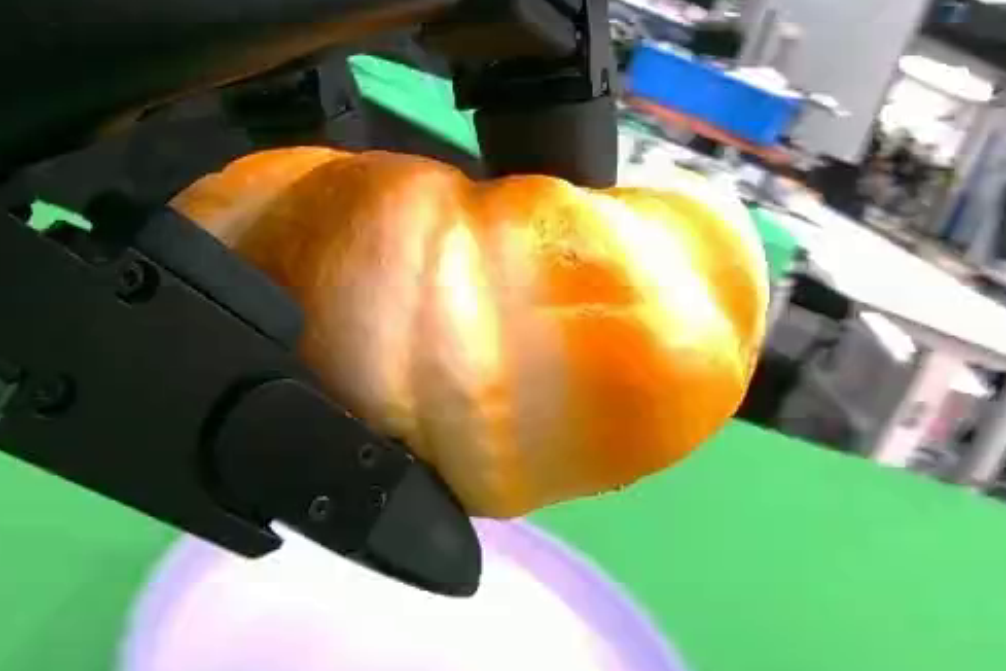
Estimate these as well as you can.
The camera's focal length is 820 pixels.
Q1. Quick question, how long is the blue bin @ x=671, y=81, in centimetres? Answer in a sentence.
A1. The estimate for the length of the blue bin @ x=671, y=81 is 23.3 cm.

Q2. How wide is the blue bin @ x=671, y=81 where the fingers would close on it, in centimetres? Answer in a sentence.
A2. The blue bin @ x=671, y=81 is roughly 6.9 cm across.

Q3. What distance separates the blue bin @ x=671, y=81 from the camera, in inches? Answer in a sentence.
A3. Seen from the camera, the blue bin @ x=671, y=81 lies at a depth of 43.6 in.

